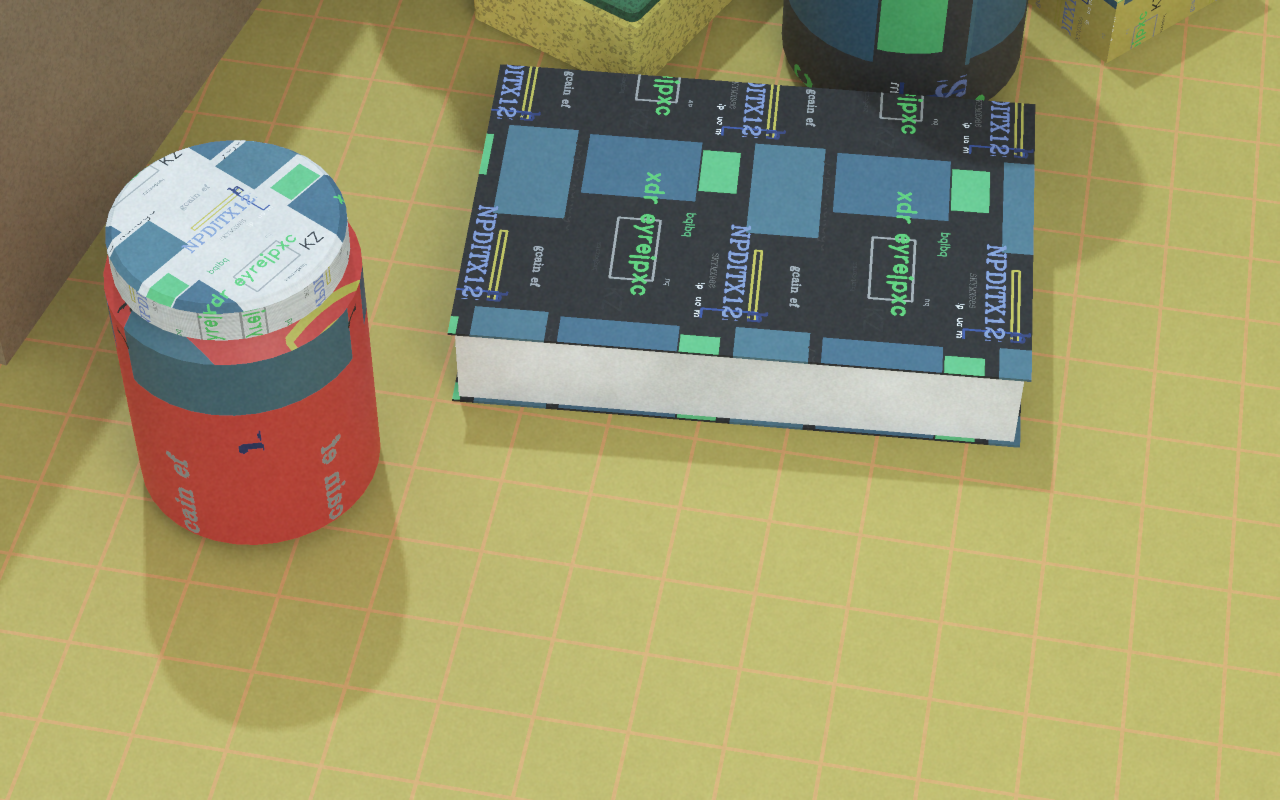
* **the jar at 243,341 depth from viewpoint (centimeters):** 77.8
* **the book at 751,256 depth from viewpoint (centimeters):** 88.4
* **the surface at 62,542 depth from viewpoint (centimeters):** 84.9
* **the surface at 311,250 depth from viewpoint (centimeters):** 78.0
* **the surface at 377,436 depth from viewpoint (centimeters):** 85.7
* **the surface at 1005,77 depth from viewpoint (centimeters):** 97.1
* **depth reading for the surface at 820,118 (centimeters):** 92.5
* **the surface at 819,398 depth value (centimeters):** 87.0
